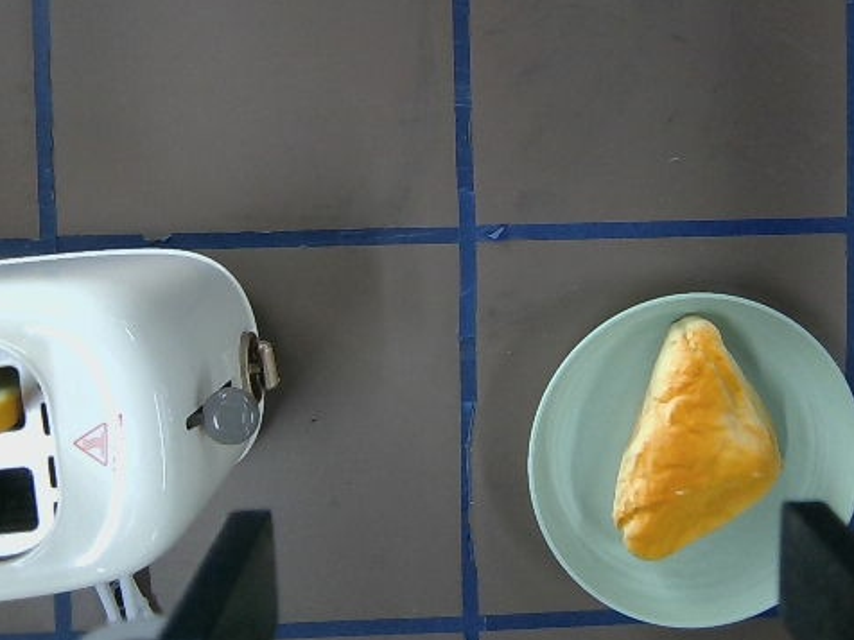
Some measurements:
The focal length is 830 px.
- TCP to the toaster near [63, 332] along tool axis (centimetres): 17.0
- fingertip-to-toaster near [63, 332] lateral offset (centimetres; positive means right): -17.0
